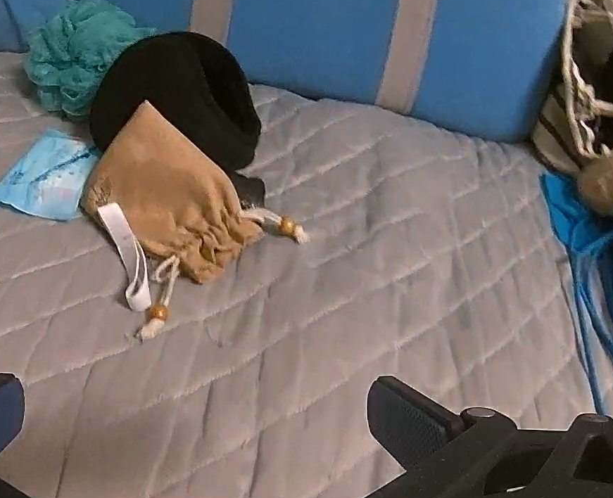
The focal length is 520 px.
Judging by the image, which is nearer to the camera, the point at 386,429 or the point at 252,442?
the point at 386,429

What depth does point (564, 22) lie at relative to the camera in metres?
0.528

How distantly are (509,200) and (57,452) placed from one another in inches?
18.14

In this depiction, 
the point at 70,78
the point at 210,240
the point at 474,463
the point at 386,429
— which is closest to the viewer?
the point at 474,463

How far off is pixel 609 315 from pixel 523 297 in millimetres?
99

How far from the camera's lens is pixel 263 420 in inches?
10.87

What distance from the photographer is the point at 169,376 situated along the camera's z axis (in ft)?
0.930

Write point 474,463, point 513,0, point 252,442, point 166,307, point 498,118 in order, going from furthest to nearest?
point 498,118
point 513,0
point 166,307
point 252,442
point 474,463

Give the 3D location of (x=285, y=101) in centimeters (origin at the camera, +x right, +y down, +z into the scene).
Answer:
(-1.9, -15.8, 55.2)

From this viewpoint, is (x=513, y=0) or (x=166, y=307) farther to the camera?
(x=513, y=0)

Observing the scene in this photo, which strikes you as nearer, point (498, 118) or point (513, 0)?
point (513, 0)

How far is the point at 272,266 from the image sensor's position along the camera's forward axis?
0.368 metres

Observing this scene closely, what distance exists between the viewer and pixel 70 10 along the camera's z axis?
17.57 inches

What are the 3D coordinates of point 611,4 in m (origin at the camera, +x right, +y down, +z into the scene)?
(0.376, -0.279, 0.498)

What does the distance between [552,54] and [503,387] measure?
0.408 metres

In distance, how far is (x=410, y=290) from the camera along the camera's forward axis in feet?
1.248

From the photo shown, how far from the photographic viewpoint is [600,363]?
37.3 centimetres

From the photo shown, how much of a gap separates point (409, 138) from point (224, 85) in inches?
8.00

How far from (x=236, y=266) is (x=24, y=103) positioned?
306 mm

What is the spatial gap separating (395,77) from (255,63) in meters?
0.156

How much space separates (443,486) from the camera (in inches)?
2.74

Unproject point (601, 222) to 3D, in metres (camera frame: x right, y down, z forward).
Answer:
(0.315, -0.027, 0.494)

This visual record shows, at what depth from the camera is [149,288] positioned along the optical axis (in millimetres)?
319
